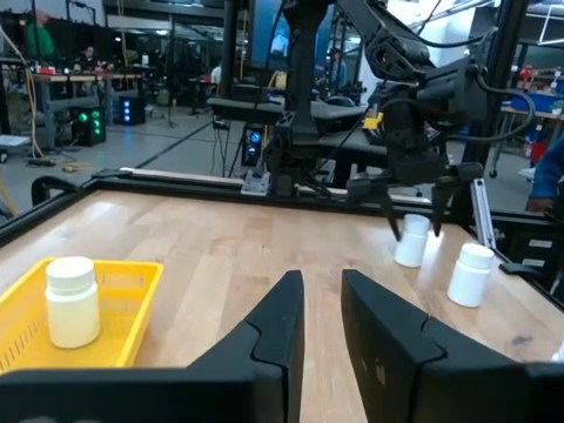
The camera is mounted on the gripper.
depth to pixel (x=64, y=304):
12.1 inches
more distant: pixel (x=450, y=393) or pixel (x=220, y=102):
pixel (x=220, y=102)
front-most of pixel (x=388, y=180), pixel (x=236, y=213):
pixel (x=388, y=180)
